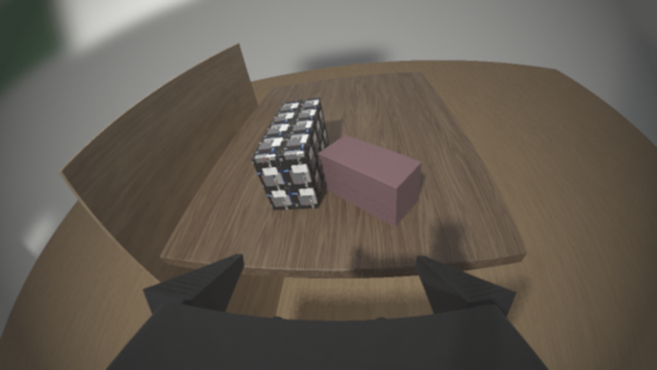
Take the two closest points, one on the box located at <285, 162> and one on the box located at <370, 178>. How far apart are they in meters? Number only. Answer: 0.01
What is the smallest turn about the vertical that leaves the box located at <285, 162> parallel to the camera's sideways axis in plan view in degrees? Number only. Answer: 85
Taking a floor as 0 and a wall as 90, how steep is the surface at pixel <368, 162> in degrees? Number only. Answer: 0
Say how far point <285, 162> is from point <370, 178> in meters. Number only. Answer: 0.13
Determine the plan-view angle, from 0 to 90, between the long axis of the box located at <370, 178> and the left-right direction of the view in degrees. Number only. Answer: 45
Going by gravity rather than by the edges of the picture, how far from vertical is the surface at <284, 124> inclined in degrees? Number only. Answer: 90
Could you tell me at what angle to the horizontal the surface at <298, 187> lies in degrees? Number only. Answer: 90
